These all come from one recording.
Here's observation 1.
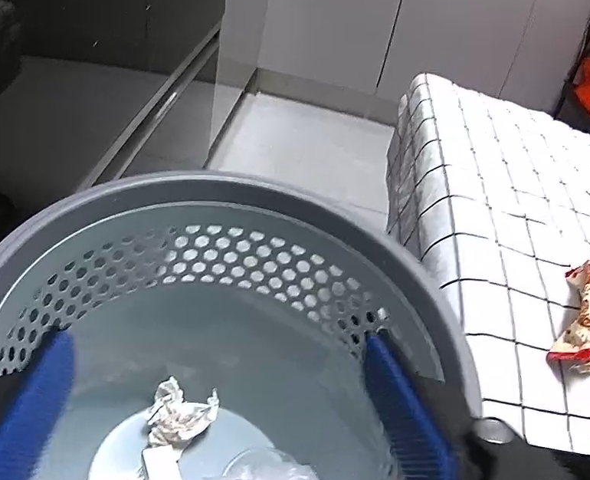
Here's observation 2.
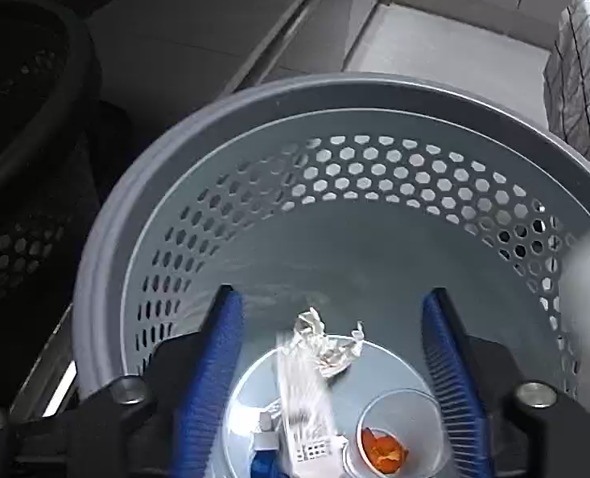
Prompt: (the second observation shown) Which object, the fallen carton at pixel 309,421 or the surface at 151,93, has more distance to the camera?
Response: The fallen carton at pixel 309,421 is deeper.

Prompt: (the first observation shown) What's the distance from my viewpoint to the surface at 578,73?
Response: Depth: 105.4 cm.

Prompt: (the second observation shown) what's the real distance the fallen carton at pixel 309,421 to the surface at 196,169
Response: That's roughly 22.5 cm.

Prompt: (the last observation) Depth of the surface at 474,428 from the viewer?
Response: Estimated at 7.9 cm.

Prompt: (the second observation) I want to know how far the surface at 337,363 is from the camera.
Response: Approximately 40.3 cm.

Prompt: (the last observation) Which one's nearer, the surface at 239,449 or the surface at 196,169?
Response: The surface at 196,169, by the look of it.

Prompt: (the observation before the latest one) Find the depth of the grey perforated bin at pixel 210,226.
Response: About 31.5 cm from the camera.

